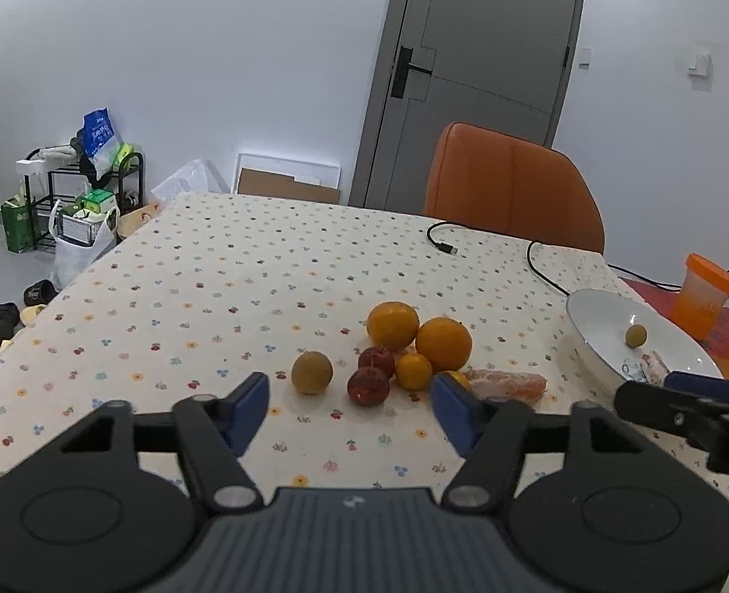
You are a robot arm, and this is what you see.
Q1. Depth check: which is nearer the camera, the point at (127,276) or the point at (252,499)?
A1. the point at (252,499)

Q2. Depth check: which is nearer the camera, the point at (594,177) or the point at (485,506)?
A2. the point at (485,506)

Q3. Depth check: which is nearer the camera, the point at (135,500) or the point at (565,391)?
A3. the point at (135,500)

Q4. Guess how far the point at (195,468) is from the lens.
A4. about 0.07m

